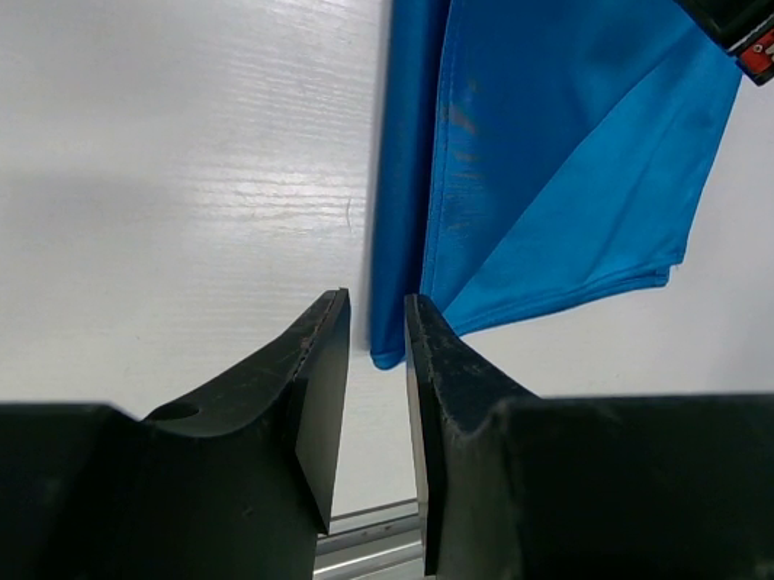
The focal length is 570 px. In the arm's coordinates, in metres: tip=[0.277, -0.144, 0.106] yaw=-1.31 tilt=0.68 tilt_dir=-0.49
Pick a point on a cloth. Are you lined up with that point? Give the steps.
Cloth: at (569, 97)
Where the gripper would land if lowered straight down: (264, 194)
Error right in the image ≈ 0.156 m
Error up in the image ≈ 0.027 m
Image right, in the arm's axes = (cos(yaw), sin(yaw)) = (cos(-1.31), sin(-1.31)) = (0.258, -0.966)
Image up, in the arm's axes = (-sin(yaw), cos(yaw)) = (0.966, 0.258)
Move = error right × image right + error up × image up = 0.156 × (0.258, -0.966) + 0.027 × (0.966, 0.258) = (0.066, -0.144) m
Target = tip + move = (0.277, -0.144) + (0.066, -0.144) = (0.343, -0.288) m
Distance to move = √(0.066² + (-0.144)²) = 0.158 m
Lined up (within 0.02 m)? 0.158 ≥ 0.02, so no
